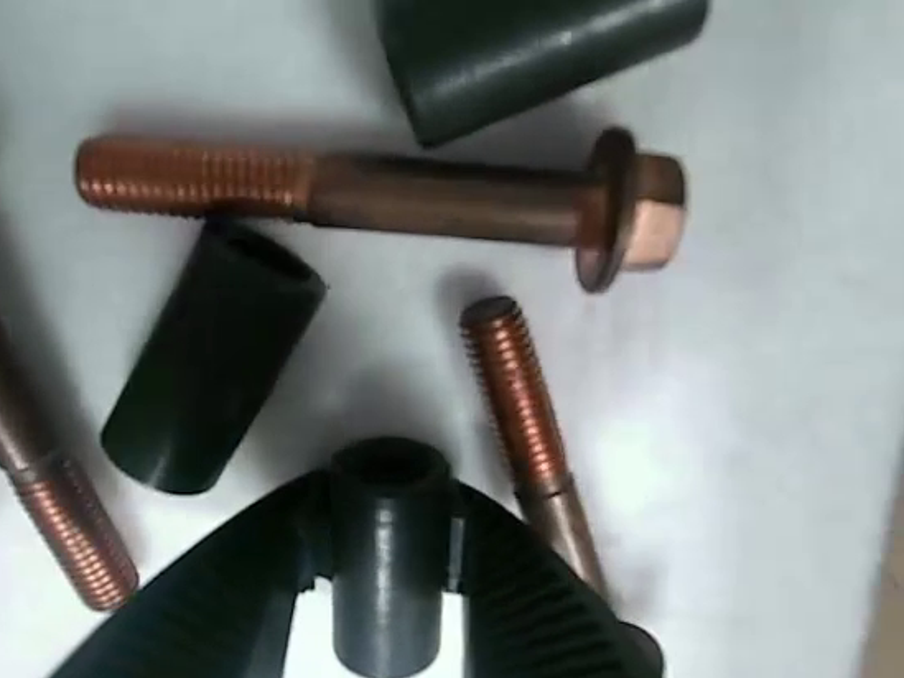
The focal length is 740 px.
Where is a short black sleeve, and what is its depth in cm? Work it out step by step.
Position in the image: (384, 568)
Endpoints: (335, 559), (447, 558)
Size in pixels = sqrt((447 - 335)**2 + (559 - 558)**2) = 112 px
Physical size ~ 1.7 cm
Distance = focal length * physical size / size in pixels = 740 * 1.7 / 112 = 11.2 cm
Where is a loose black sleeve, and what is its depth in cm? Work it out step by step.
Position in the image: (213, 361)
Endpoints: (151, 486), (274, 240)
Size in pixels = sqrt((274 - 151)**2 + (486 - 240)**2) = 275 px
Physical size ~ 4.0 cm
Distance = focal length * physical size / size in pixels = 740 * 4.0 / 275 = 10.8 cm
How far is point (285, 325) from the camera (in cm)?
10.0
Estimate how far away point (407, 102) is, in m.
0.088
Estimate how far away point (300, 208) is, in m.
0.097
